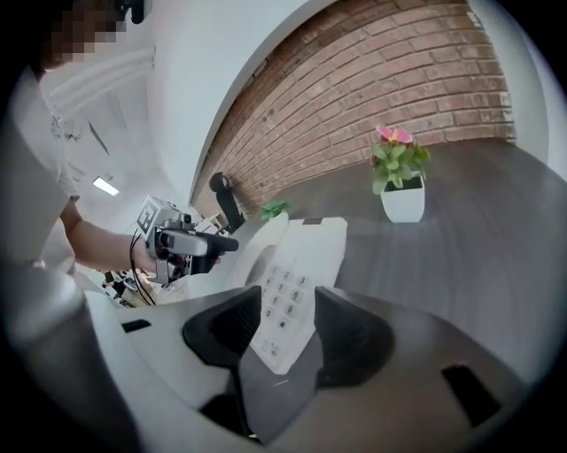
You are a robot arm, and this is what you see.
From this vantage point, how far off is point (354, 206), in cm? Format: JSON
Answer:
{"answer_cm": 31.1}
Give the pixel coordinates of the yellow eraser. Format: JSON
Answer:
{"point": null}
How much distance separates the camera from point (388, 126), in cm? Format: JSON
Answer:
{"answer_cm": 38.5}
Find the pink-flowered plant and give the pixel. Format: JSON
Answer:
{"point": [400, 173]}
